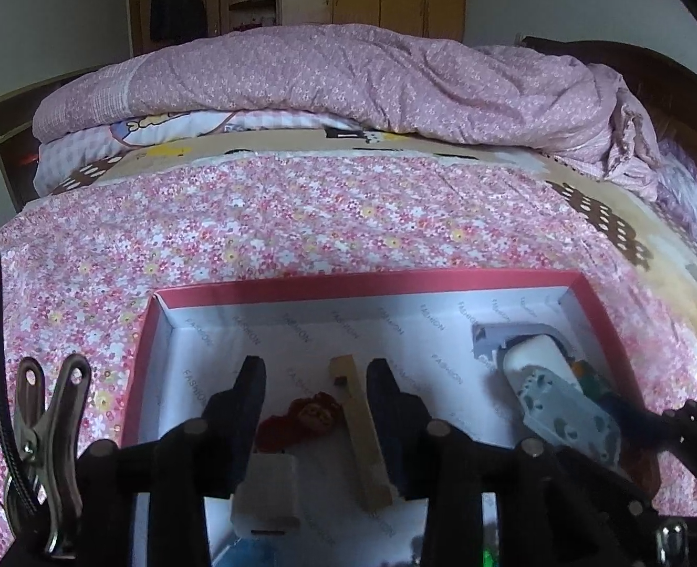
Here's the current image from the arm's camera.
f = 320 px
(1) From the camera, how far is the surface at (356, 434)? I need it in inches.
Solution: That's 5.3 in.
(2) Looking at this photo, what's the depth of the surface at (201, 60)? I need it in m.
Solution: 0.471 m or so.
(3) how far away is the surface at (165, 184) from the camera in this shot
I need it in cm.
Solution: I'd estimate 32.0 cm.
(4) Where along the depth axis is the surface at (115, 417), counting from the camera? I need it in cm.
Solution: Somewhere near 12.5 cm.
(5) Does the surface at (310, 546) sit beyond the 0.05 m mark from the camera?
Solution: yes
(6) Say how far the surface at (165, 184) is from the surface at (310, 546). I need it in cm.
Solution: 37.4 cm
